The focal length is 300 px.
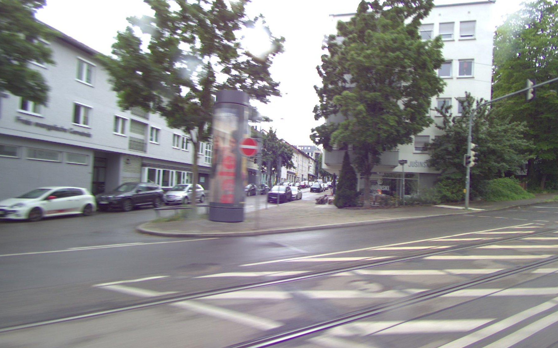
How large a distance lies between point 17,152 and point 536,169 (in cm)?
4293

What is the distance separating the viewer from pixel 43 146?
1822cm

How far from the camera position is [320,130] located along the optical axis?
20.7 metres

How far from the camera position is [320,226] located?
10.6 m

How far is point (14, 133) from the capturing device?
16.4 m

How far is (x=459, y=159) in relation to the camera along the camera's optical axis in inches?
784

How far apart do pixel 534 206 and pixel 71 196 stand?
84.8 ft

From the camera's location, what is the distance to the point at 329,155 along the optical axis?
2271 cm

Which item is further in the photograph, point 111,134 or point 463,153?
point 111,134

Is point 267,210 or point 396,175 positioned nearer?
point 267,210

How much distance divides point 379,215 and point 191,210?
8357 mm

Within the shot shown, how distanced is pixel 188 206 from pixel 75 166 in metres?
11.5

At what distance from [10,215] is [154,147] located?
51.3 feet

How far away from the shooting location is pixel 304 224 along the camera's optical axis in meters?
10.6

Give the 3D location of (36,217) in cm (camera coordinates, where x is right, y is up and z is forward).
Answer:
(-1036, -180, 1310)

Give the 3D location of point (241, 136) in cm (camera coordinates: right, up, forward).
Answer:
(-140, 138, 1155)

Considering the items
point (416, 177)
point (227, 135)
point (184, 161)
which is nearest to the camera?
point (227, 135)

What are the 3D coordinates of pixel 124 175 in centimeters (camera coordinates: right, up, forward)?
(-1256, -14, 2497)

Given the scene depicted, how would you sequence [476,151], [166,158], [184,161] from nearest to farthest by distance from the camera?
1. [476,151]
2. [166,158]
3. [184,161]

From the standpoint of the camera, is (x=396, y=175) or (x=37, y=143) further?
(x=396, y=175)

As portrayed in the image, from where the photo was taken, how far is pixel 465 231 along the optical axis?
9.71m

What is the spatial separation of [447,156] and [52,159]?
2674cm

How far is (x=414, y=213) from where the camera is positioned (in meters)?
14.4
